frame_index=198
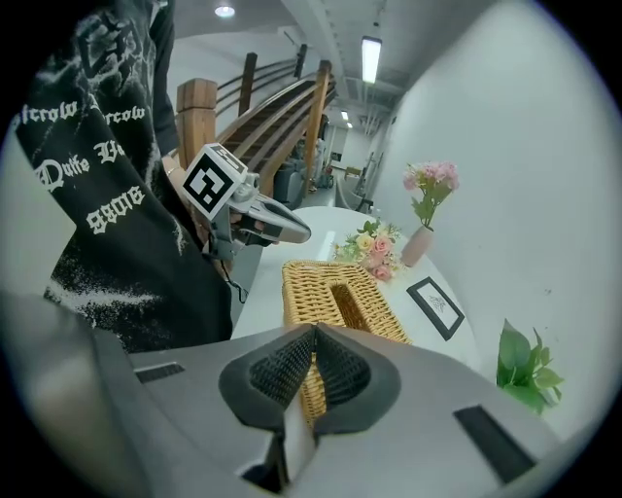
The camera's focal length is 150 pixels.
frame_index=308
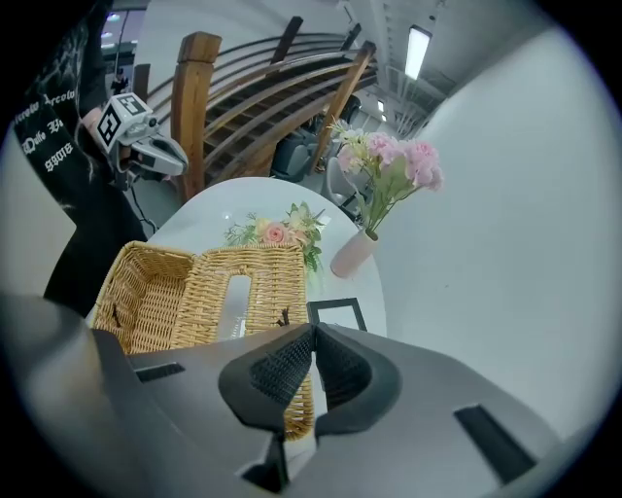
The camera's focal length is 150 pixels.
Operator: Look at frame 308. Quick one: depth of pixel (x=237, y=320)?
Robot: 8.3 inches
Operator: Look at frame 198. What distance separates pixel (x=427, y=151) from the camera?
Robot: 30.2 inches
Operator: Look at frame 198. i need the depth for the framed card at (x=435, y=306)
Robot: 11.5 inches
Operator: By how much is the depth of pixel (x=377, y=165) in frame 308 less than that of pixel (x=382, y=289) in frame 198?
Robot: 5.7 inches
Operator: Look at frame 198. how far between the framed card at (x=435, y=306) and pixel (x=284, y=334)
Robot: 15.4 inches
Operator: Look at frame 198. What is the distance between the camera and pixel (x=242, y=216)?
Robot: 7.2 inches
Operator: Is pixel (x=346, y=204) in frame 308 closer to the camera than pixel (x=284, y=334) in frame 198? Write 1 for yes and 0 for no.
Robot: 0
